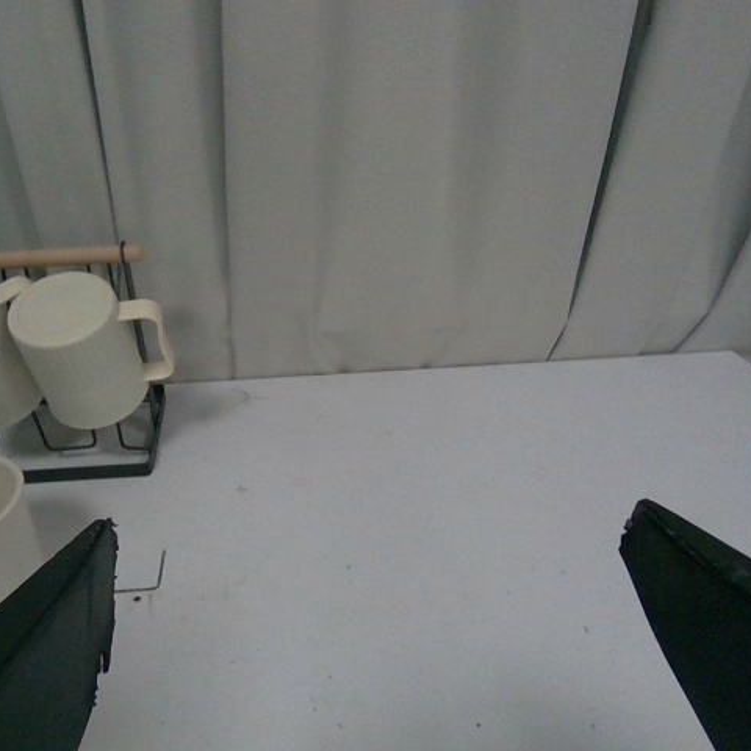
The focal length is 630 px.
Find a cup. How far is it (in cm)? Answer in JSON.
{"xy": [69, 324], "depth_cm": 42.8}
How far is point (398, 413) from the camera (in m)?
0.61
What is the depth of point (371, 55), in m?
0.48
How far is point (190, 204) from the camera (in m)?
0.54
